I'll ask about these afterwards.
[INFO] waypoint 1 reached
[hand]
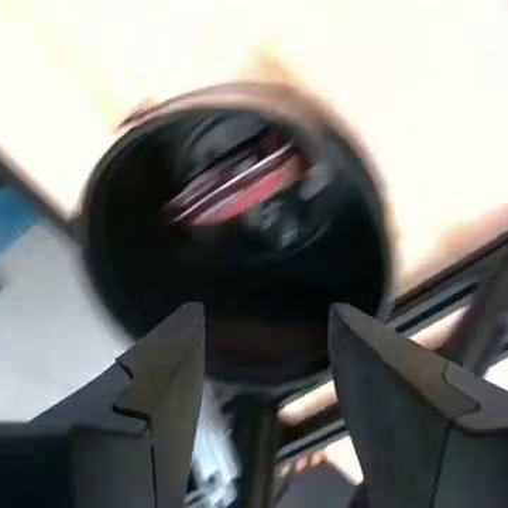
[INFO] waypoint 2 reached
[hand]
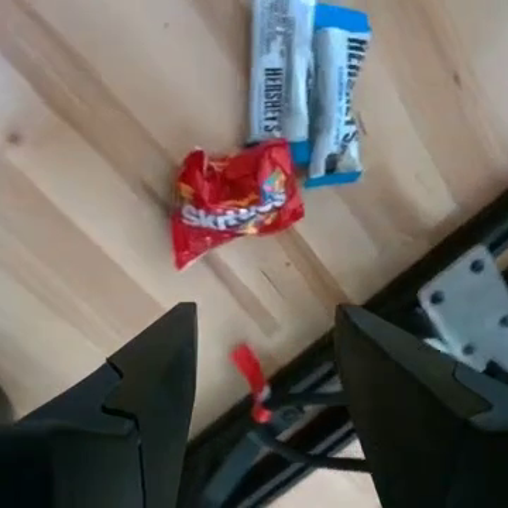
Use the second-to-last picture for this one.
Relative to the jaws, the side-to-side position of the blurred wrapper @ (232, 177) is 1.3 cm to the left.
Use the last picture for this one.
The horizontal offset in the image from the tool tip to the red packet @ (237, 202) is 1.0 cm to the left.
